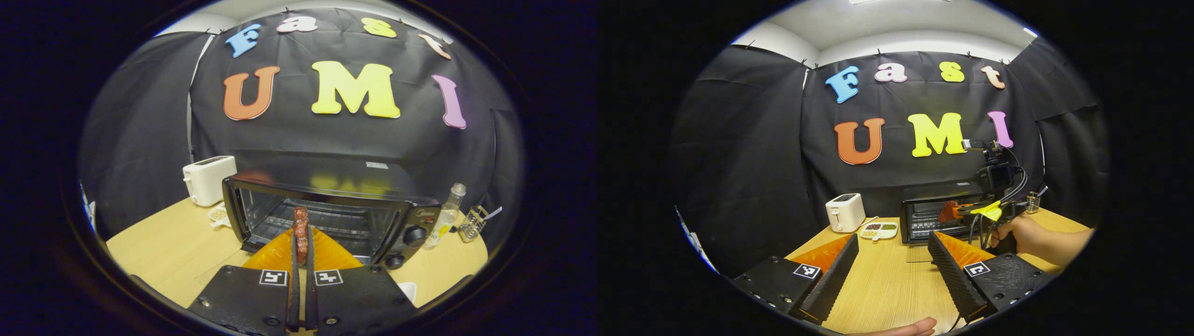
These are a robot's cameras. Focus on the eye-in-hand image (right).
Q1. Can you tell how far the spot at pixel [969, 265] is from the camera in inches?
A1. The camera is 2.5 in from the spot at pixel [969, 265].

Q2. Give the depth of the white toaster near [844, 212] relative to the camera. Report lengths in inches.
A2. 22.1 in, roughly.

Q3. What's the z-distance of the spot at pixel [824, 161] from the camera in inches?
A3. Looks like 31.7 in.

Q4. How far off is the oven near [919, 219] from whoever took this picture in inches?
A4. Around 22.9 in.

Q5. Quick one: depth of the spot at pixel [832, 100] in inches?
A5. 32.2 in from the camera.

